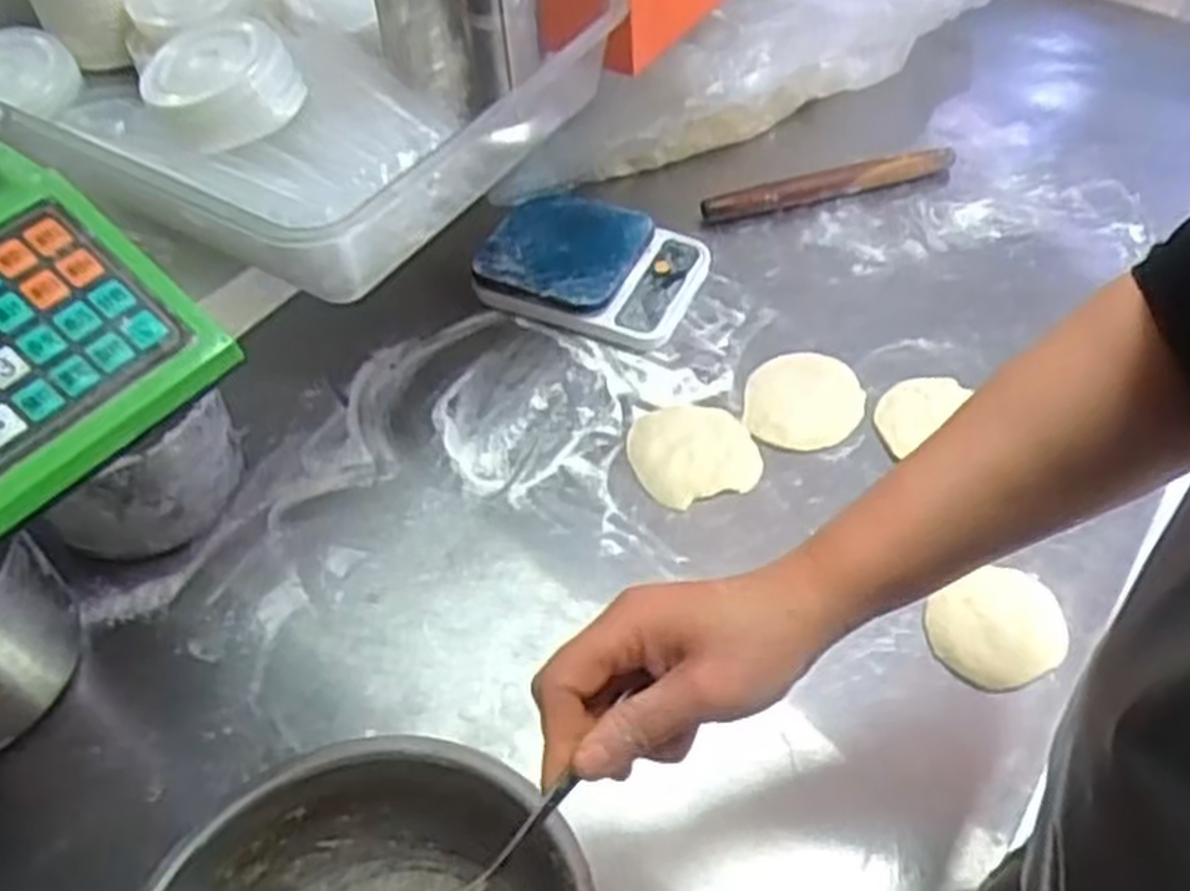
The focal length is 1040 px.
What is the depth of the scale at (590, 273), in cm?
90.4
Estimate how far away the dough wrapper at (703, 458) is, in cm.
80.2
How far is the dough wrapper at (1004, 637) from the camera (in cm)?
70.0
